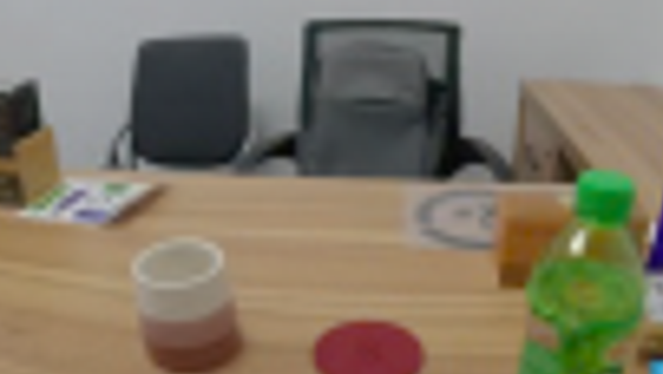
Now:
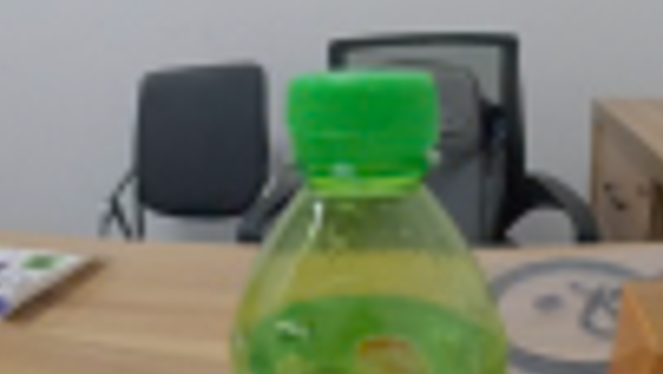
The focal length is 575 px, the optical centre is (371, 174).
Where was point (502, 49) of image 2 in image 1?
[447, 36]
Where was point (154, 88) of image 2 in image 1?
[149, 54]
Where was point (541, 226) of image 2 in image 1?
[471, 174]
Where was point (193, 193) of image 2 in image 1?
[182, 144]
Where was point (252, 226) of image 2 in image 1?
[240, 169]
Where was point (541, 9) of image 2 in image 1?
[483, 0]
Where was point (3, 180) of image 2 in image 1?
out of view
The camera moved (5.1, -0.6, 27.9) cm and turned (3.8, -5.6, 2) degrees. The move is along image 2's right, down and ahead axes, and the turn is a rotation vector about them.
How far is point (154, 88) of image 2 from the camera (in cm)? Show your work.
Same point in image 1: (149, 54)
Lens distortion: too large to triangulate
Depth by eye ~ 142.2 cm
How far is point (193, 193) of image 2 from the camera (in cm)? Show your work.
Same point in image 1: (182, 144)
Lens distortion: too large to triangulate
Depth by eye ~ 140.4 cm
